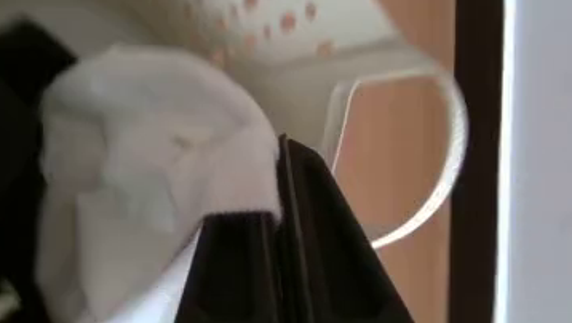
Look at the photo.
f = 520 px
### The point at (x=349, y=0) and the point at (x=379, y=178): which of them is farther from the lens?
point at (x=379, y=178)

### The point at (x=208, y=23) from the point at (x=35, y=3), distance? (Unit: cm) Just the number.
19.2

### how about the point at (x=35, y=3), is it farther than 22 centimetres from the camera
yes

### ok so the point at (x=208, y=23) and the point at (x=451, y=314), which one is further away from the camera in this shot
point at (x=451, y=314)

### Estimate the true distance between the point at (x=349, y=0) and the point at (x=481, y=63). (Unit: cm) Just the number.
52.2

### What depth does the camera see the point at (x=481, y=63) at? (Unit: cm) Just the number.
86.2

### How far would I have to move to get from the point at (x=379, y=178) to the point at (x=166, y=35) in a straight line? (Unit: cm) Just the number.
40.0

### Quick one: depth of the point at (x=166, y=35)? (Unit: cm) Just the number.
59.6

